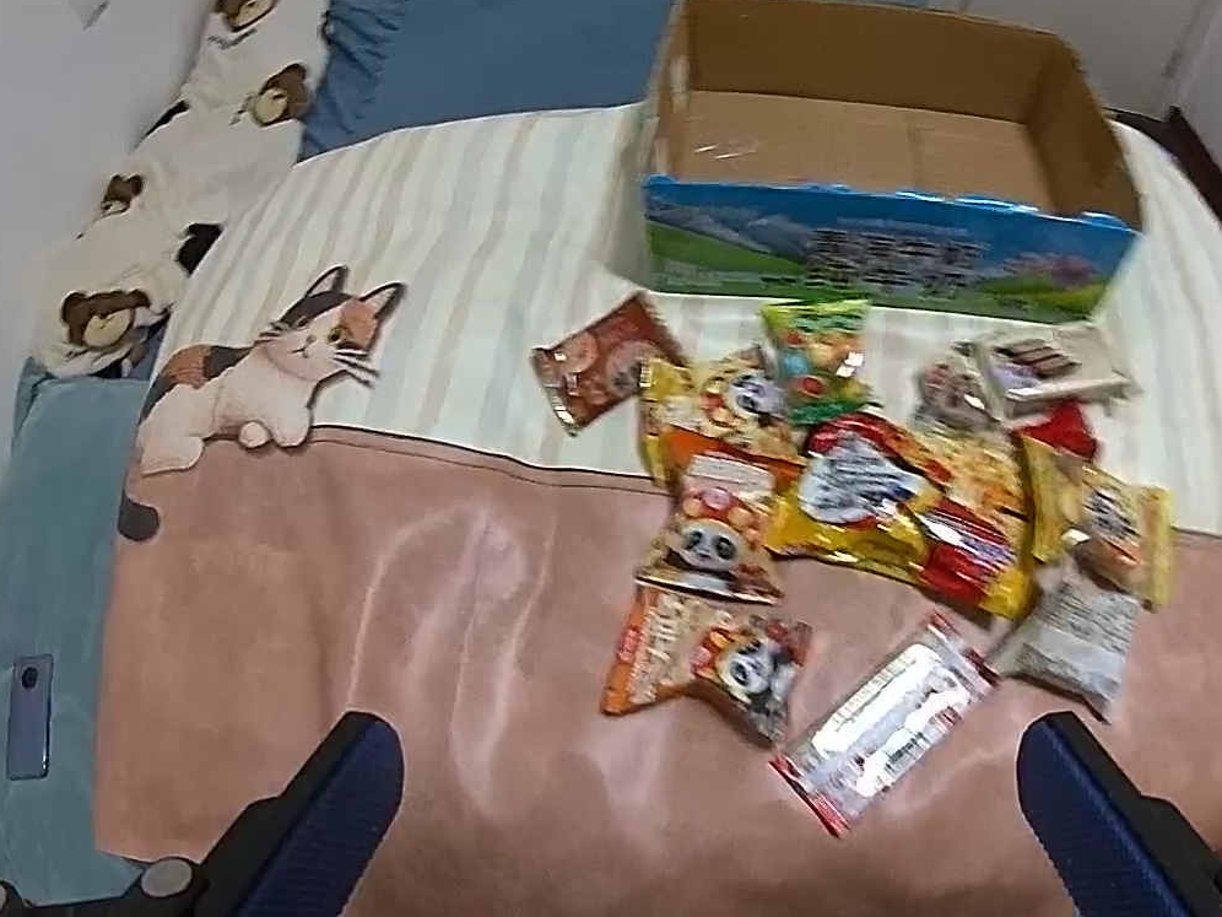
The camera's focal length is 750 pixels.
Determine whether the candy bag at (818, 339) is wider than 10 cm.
Nope

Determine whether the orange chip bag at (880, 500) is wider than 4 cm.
Yep

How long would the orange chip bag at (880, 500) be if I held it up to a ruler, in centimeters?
My estimate is 14.4 cm.

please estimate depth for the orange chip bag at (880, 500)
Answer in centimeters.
Around 44.1 cm.

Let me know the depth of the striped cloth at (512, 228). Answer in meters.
I'd estimate 0.518 m.

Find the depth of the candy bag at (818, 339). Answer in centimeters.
It's about 48.4 cm away.

